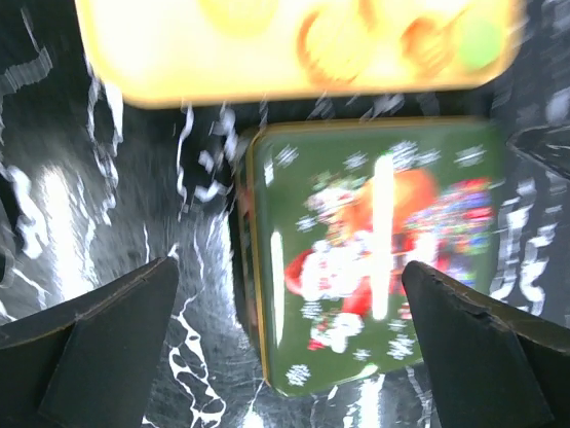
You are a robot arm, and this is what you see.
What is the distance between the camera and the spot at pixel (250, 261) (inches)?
10.2 inches
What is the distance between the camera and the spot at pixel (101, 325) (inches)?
3.7 inches
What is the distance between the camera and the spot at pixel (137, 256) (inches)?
10.5 inches
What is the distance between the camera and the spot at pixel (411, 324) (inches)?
10.6 inches
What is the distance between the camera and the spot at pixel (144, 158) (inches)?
10.1 inches
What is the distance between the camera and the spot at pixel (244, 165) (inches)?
9.5 inches
